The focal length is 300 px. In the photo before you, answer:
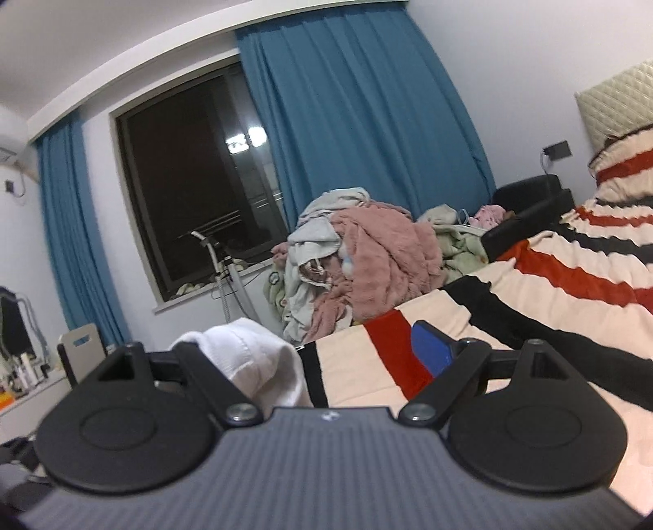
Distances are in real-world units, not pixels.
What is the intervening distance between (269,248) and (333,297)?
28.19 inches

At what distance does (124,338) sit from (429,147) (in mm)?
2336

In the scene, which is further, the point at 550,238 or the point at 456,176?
the point at 456,176

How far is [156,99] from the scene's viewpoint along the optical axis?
1.720m

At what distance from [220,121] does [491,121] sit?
6.027ft

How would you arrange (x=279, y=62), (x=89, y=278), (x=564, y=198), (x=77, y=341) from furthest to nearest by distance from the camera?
(x=279, y=62) > (x=89, y=278) > (x=564, y=198) > (x=77, y=341)

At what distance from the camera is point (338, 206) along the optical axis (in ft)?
4.671

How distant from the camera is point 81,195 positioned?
1466 millimetres

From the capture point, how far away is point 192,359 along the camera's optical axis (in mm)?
77

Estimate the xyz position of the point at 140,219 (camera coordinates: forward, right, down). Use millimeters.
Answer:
(1711, -1264, -220)

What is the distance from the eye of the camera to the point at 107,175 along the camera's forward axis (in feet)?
5.215

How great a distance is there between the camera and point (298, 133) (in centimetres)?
171.2

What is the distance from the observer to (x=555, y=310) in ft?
1.431

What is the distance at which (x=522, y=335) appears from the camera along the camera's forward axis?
0.426 m

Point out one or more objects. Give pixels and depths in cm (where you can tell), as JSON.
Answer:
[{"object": "blue curtain", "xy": [359, 134], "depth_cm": 178.6}, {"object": "white shirt", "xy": [253, 358]}, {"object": "dark window", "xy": [196, 183]}, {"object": "bedspread", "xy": [530, 285], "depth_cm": 54.5}]

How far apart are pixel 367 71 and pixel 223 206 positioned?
1.331 meters

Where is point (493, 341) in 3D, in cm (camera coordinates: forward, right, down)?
(45.6, 27.9, 15.2)

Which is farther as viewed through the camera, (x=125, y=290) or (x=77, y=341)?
(x=125, y=290)
